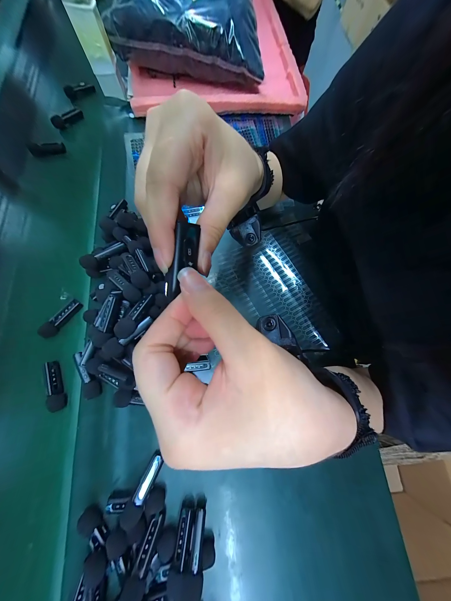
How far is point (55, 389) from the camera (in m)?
0.257
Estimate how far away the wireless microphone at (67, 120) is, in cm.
40.5
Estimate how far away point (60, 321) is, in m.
0.282
